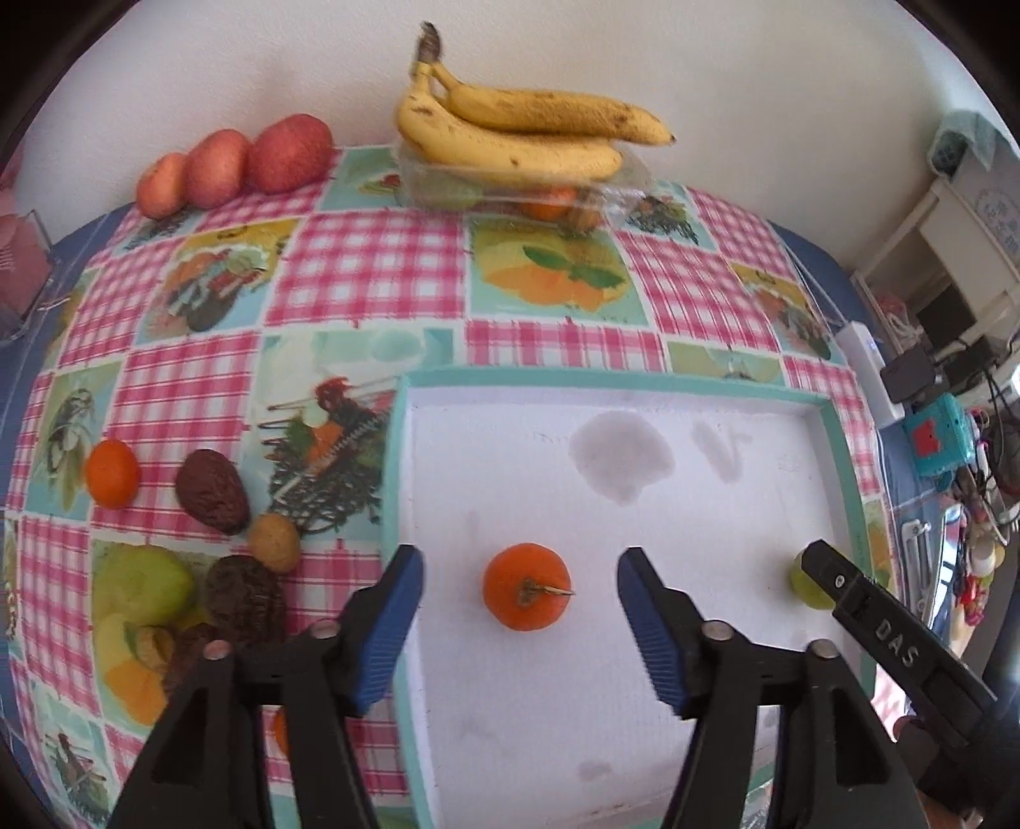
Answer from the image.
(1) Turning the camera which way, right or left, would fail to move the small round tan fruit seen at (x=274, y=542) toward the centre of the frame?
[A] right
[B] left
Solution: A
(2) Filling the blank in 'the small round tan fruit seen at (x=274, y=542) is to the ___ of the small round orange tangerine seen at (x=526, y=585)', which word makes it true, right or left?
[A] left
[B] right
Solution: A
